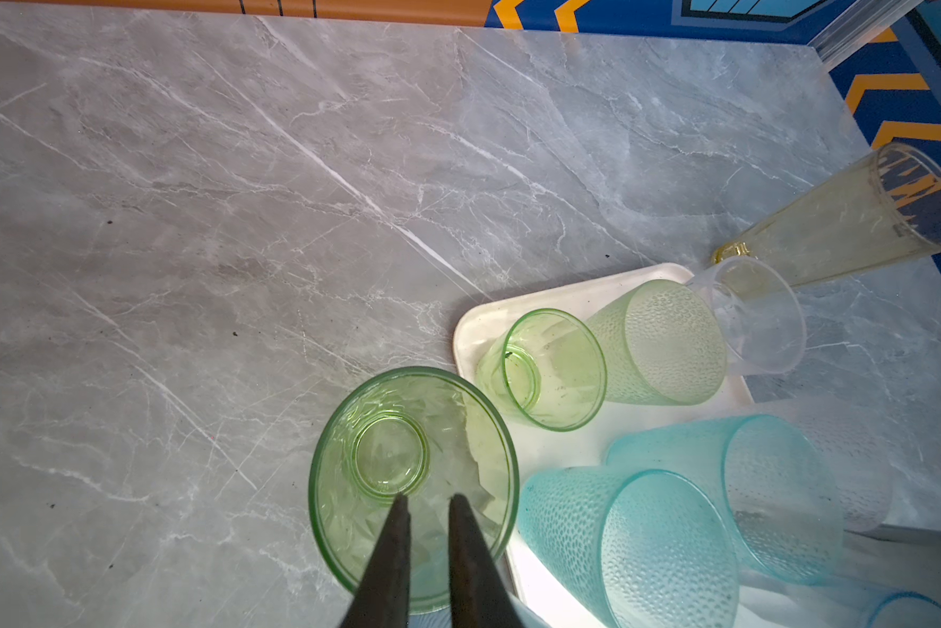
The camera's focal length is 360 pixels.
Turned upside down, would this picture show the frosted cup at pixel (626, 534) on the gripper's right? no
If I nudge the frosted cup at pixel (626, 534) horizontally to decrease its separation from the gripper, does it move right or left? left
